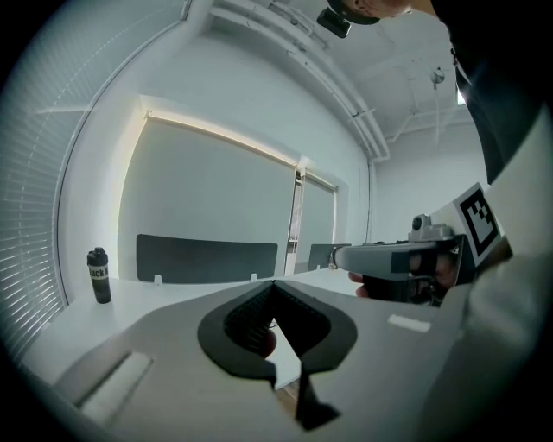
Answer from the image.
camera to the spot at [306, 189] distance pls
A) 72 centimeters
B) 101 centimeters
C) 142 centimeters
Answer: C) 142 centimeters
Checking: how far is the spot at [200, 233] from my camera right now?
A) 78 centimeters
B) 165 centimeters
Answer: A) 78 centimeters
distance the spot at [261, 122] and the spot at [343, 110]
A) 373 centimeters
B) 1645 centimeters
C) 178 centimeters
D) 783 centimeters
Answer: C) 178 centimeters
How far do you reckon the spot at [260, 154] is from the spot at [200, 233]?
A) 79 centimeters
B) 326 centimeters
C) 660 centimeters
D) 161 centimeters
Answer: A) 79 centimeters
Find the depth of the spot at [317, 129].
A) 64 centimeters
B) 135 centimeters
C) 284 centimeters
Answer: B) 135 centimeters
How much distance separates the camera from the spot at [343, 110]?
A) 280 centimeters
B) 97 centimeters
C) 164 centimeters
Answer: C) 164 centimeters
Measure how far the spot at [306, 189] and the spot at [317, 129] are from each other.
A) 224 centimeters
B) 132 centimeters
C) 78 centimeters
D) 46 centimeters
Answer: C) 78 centimeters
